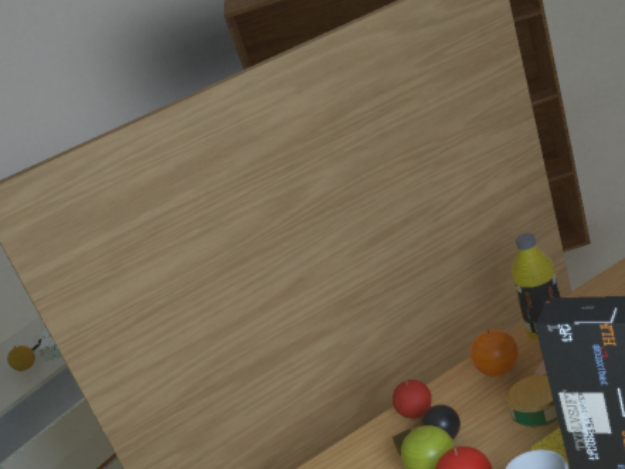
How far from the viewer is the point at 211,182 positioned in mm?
1558

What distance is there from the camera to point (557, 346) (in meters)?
1.013

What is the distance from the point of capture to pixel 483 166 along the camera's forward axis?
71.26 inches

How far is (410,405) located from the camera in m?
1.422

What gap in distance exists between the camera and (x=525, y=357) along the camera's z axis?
149.8 centimetres

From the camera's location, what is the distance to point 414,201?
5.752 feet

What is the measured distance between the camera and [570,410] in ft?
3.444
